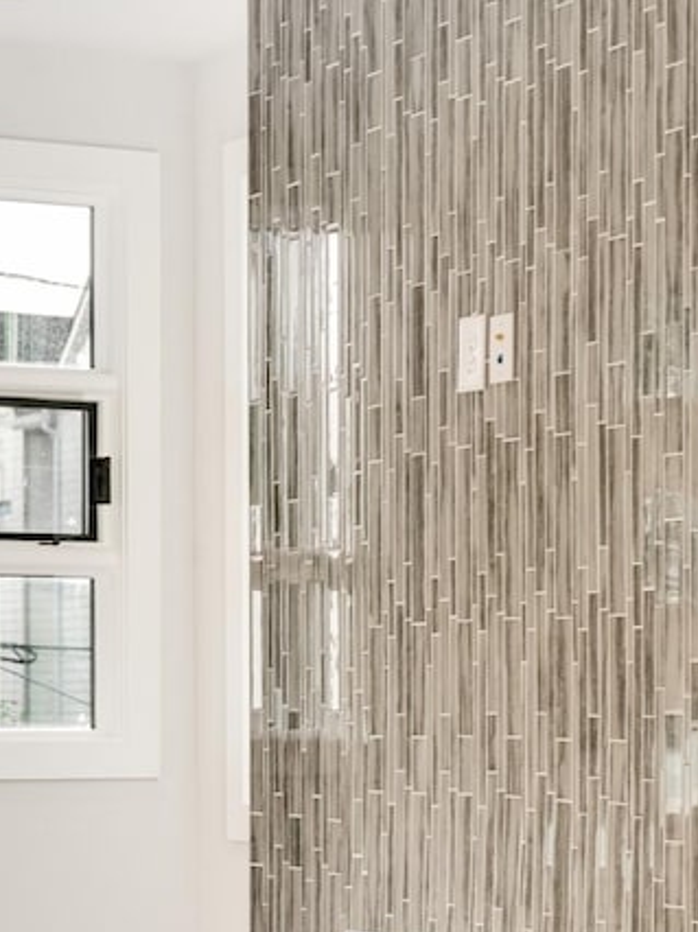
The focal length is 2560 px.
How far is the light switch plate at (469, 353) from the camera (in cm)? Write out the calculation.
Opposite edges: (473, 314), (471, 393)
Actual span ≈ 12.9 cm
Apparent span = √((473 − 471)² + (393 − 314)²) = 79 px
Distance = focal length × actual span / apparent span = 2560 × 12.9 / 79 = 418.0 cm
